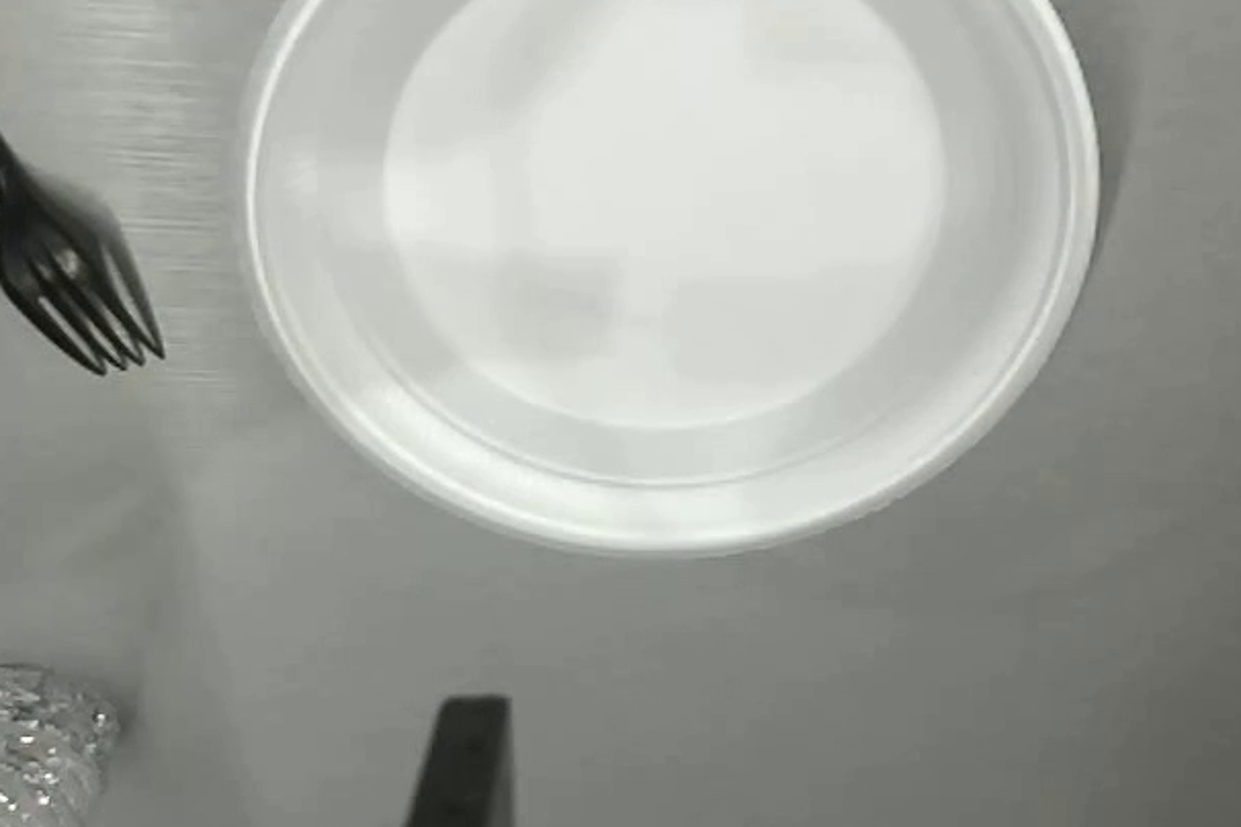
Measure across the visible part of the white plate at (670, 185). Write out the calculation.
Actual size ≈ 21.6 cm
Opposite edges: (244, 184), (1096, 184)
Size in pixels = 1096 - 244 = 852 px
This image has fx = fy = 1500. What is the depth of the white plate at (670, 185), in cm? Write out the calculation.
Distance = focal length * actual size / size in pixels = 1500 * 21.6 / 852 = 38.0 cm
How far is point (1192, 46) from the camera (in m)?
0.38
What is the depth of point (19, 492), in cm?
49.2
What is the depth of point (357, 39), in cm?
36.6
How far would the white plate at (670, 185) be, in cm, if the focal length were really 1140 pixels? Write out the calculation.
Distance = focal length * actual size / size in pixels = 1140 * 21.6 / 852 = 28.9 cm
